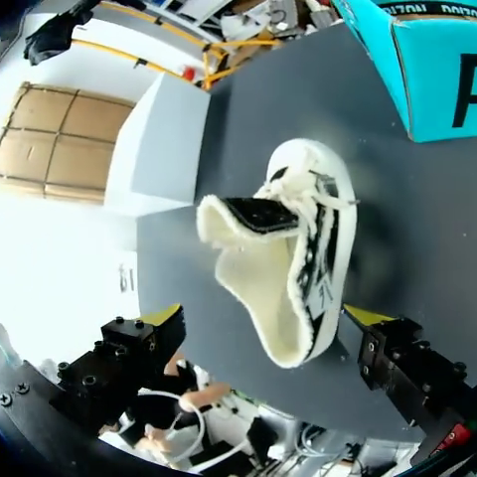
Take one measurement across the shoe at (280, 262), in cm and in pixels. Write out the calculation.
True size ≈ 14.9 cm
Edges: (233, 294), (355, 212)
Apparent size = √((355 - 233)² + (294 - 212)²) = 147 px
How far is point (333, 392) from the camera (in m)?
0.206
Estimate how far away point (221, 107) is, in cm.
39.4
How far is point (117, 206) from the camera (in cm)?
43.7
